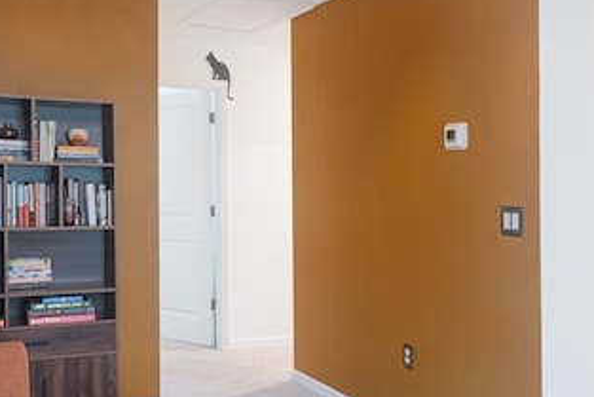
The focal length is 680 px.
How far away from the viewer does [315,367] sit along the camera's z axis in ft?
14.6

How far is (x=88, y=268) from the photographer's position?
372cm

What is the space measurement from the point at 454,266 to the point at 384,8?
149 centimetres

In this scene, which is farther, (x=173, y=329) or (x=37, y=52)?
(x=173, y=329)

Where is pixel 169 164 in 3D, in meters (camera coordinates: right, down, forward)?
(-1.11, -0.30, 5.92)

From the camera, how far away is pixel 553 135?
2809 mm

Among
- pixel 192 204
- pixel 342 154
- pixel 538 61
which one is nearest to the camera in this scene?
pixel 538 61

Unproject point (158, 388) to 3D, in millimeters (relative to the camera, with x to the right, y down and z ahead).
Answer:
(-794, 1085, 3889)

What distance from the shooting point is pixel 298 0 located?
14.2 ft

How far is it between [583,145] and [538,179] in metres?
0.30

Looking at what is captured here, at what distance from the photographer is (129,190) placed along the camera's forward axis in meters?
3.80

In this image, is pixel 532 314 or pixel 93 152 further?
pixel 93 152

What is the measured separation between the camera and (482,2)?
3.07 meters

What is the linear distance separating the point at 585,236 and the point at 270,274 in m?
3.27

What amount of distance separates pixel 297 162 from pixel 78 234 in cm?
164

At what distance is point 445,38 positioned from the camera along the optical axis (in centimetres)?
332

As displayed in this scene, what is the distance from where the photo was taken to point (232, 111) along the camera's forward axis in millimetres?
5596

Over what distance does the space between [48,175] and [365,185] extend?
176 cm

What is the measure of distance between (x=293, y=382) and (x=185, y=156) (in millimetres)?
2187

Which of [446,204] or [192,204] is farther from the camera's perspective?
[192,204]

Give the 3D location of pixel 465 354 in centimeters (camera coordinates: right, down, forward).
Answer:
(78, 72, 318)

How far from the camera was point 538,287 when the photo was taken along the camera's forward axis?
9.14ft

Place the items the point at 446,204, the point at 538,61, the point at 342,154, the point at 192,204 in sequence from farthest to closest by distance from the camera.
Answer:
the point at 192,204 → the point at 342,154 → the point at 446,204 → the point at 538,61
